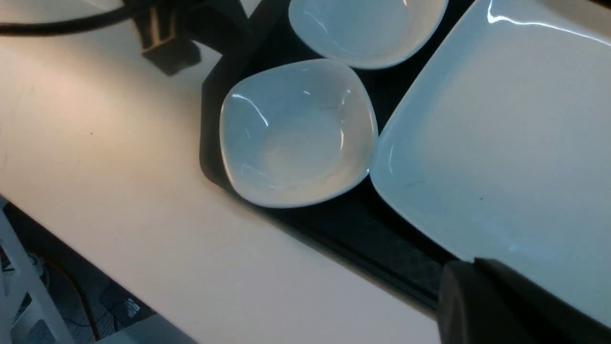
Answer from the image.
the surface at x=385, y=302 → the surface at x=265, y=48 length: 0.239 m
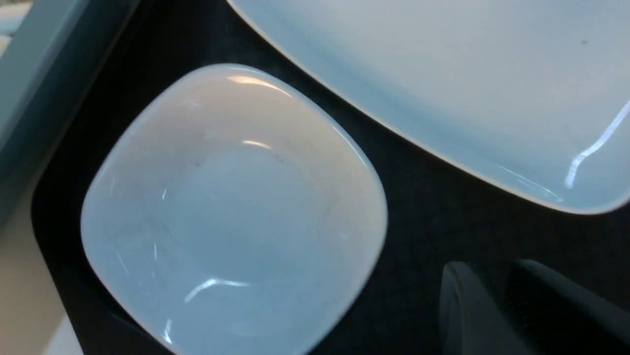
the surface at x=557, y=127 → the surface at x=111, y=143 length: 0.235 m
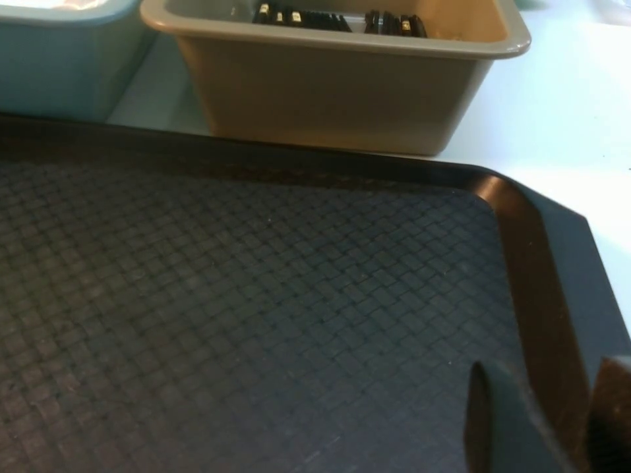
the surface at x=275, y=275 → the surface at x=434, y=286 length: 0.084 m
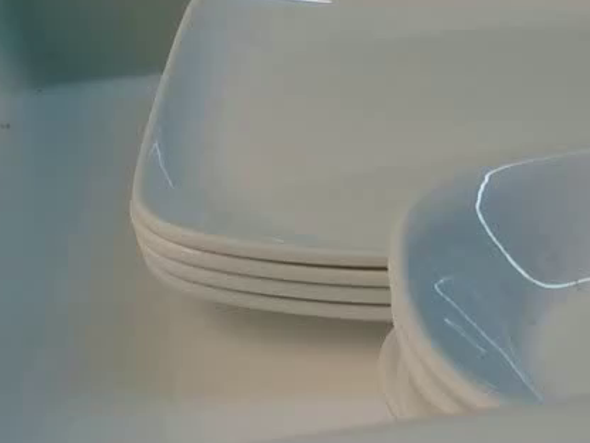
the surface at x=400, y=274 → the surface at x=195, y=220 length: 0.153 m
